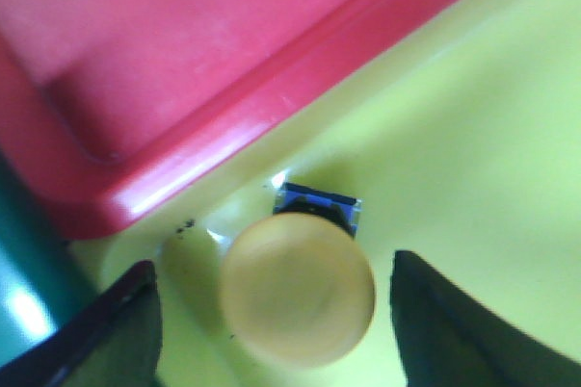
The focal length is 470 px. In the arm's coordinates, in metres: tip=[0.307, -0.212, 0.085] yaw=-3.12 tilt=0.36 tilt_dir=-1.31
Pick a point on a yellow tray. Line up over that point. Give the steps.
Yellow tray: at (453, 133)
Where the gripper would land: (281, 293)
Gap right in the image ≈ 0.059 m
Gap up in the image ≈ 0.041 m
Image right, in the arm's axes = (cos(yaw), sin(yaw)) = (cos(-3.12), sin(-3.12)) = (-1.000, -0.022)
Image up, in the arm's axes = (-sin(yaw), cos(yaw)) = (0.022, -1.000)
Move = gap right * image right + gap up * image up = 0.059 * (-1.000, -0.022) + 0.041 * (0.022, -1.000) = (-0.058, -0.042) m
New position = tip + move = (0.307, -0.212) + (-0.058, -0.042) = (0.249, -0.254) m
Length of the move = sqrt((-0.058)^2 + (-0.042)^2) = 0.072 m
Already lined up (within 0.02 m)? 0.072 >= 0.02, so no
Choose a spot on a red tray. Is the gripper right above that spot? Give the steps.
Red tray: at (125, 64)
Where the gripper would land: (281, 293)
Gap right in the image ≈ -0.063 m
Gap up in the image ≈ 0.071 m
Image right, in the arm's axes = (cos(yaw), sin(yaw)) = (cos(-3.12), sin(-3.12)) = (-1.000, -0.022)
Image up, in the arm's axes = (-sin(yaw), cos(yaw)) = (0.022, -1.000)
Move = gap right * image right + gap up * image up = -0.063 * (-1.000, -0.022) + 0.071 * (0.022, -1.000) = (0.065, -0.070) m
New position = tip + move = (0.307, -0.212) + (0.065, -0.070) = (0.372, -0.282) m
Length of the move = sqrt(0.065^2 + (-0.070)^2) = 0.096 m
Lined up (within 0.02 m)? 0.096 >= 0.02, so no
